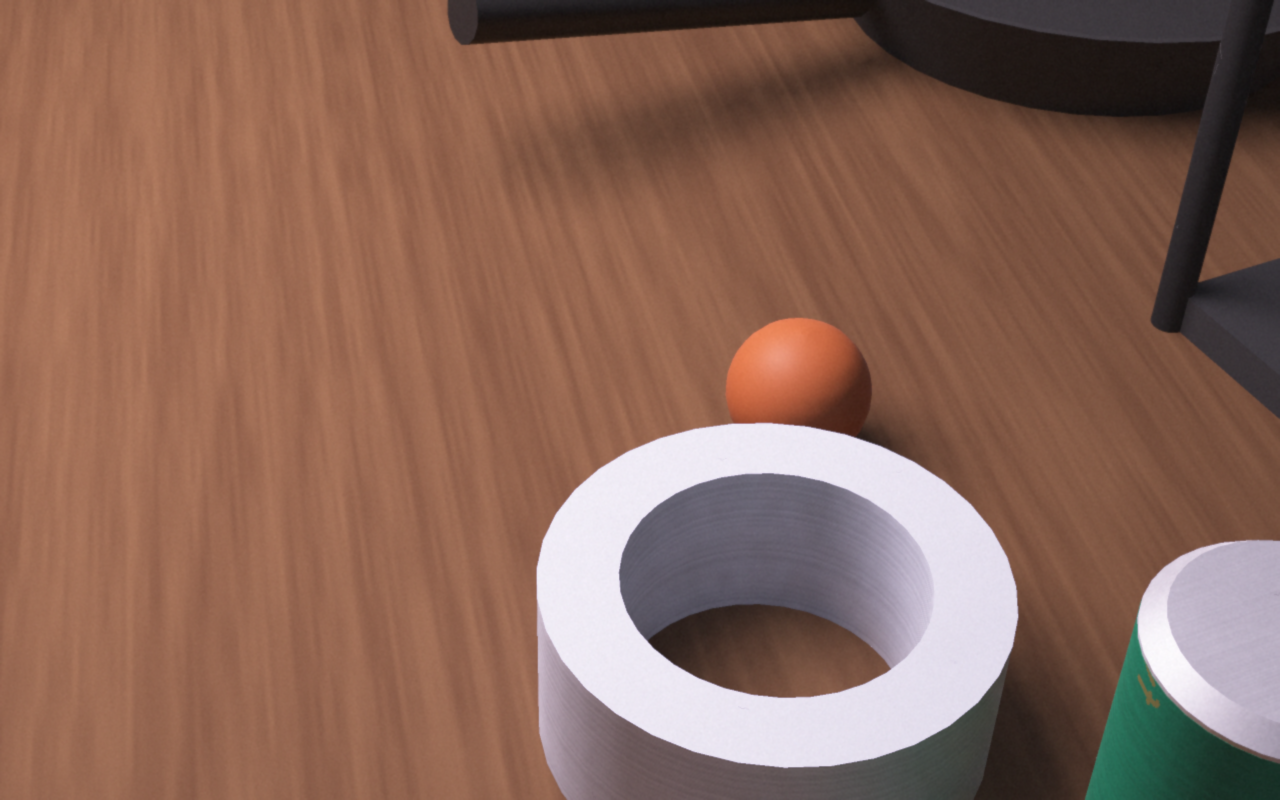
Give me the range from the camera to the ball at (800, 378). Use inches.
20.5 in

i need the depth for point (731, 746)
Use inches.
15.9 in

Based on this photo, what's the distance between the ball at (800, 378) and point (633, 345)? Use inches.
3.4 in

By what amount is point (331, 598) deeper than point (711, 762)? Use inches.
3.9 in

